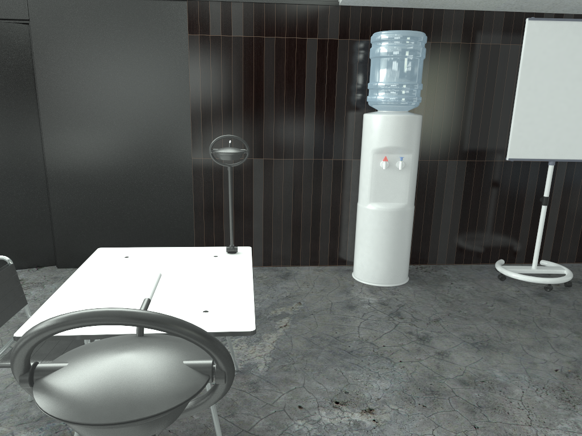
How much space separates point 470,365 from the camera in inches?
104

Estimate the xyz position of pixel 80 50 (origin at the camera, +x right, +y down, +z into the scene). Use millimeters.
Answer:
(-1495, -1188, 3577)

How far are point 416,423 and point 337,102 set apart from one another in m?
2.41

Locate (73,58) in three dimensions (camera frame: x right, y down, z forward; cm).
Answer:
(-155, -113, 358)

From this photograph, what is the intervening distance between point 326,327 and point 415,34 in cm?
198

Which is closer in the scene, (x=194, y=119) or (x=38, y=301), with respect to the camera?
(x=38, y=301)

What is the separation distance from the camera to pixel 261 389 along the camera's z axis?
94.3 inches

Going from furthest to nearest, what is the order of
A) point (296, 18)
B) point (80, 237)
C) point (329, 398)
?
point (80, 237) > point (296, 18) > point (329, 398)

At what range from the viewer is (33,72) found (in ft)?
11.9

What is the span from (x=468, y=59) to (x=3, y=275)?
340 cm

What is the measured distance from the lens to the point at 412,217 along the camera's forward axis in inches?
144

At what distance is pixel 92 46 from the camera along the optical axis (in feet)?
11.7

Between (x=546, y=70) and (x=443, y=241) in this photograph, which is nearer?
(x=546, y=70)

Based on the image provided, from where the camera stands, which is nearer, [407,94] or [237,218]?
[407,94]

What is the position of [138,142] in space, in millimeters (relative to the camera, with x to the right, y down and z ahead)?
(-1139, -562, 3760)

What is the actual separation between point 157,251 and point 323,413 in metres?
1.03

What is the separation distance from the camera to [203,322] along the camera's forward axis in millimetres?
1559

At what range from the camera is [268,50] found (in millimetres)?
3677

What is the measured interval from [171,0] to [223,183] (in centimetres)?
135

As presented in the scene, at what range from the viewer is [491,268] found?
165 inches

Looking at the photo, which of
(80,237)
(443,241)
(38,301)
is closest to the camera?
(38,301)

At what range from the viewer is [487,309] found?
3343 mm

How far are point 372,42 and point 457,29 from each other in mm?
777
